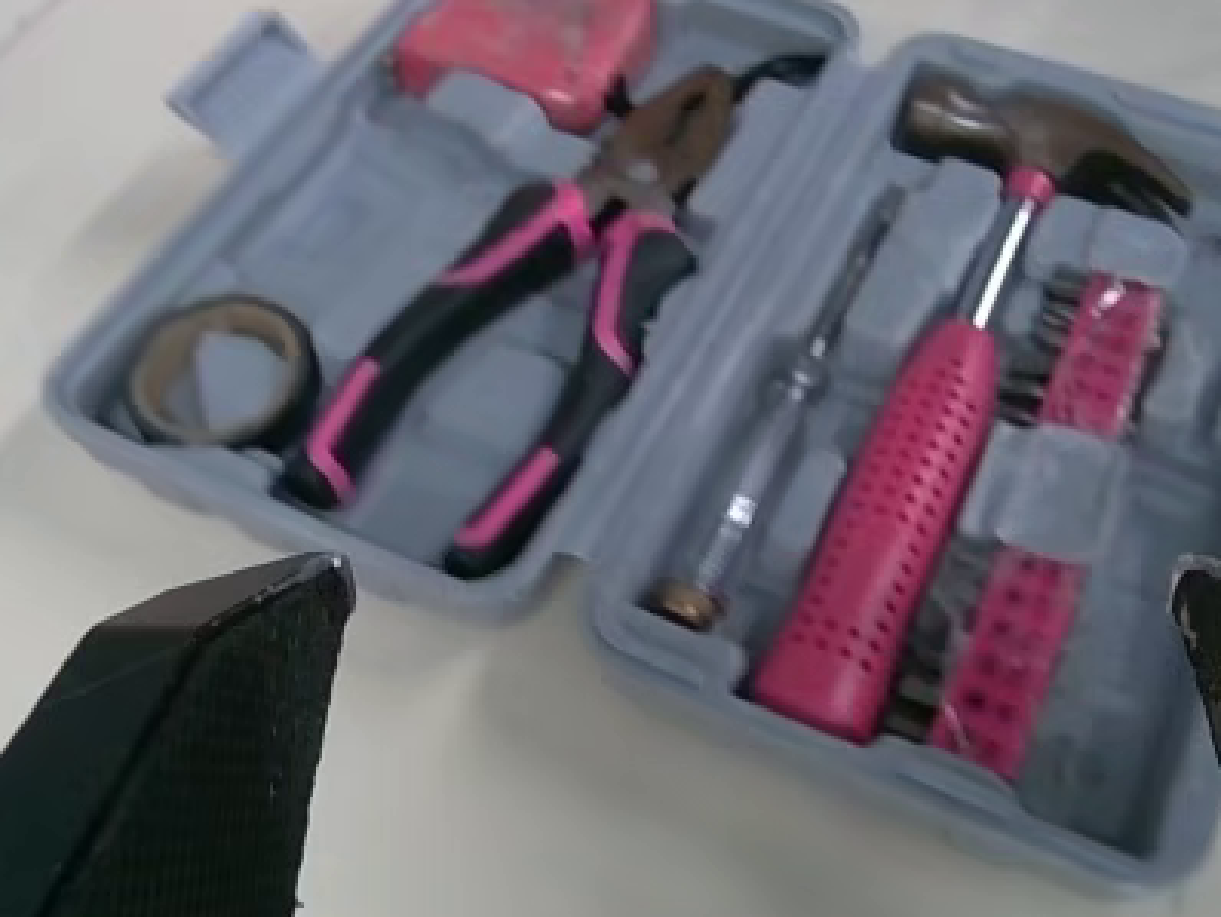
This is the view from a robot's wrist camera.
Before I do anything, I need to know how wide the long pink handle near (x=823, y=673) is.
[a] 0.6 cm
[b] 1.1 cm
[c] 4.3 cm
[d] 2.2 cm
[d]
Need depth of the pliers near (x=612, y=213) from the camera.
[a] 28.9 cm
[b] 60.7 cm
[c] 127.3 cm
[a]
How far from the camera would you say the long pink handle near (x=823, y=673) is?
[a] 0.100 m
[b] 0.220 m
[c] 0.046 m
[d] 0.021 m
[b]
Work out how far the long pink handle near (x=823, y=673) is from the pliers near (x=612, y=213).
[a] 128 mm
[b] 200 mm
[a]
